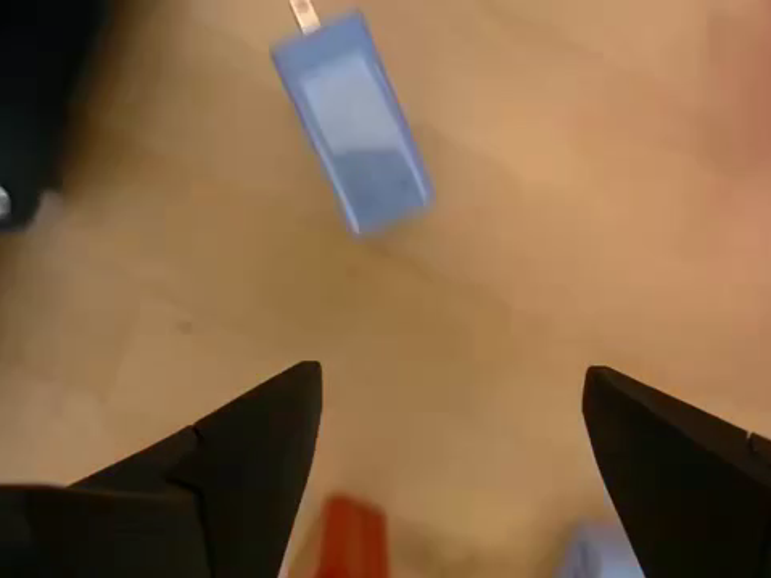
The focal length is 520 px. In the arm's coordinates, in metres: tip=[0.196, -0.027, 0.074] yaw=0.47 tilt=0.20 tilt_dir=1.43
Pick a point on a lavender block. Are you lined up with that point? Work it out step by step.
Lavender block: at (350, 119)
Spot straight below the gripper: (402, 304)
Gap right in the picture ≈ -0.019 m
Gap up in the picture ≈ 0.059 m
Picture right, in the arm's axes = (cos(yaw), sin(yaw)) = (cos(0.47), sin(0.47)) = (0.892, 0.453)
Picture up, in the arm's axes = (-sin(yaw), cos(yaw)) = (-0.453, 0.892)
Move = gap right · picture right + gap up · picture up = -0.019 · (0.892, 0.453) + 0.059 · (-0.453, 0.892) = (-0.044, 0.044) m
Target = tip + move = (0.196, -0.027) + (-0.044, 0.044) = (0.152, 0.017) m
Distance to move = √((-0.044)² + 0.044²) = 0.062 m
Lined up (within 0.02 m)? 0.062 ≥ 0.02, so no
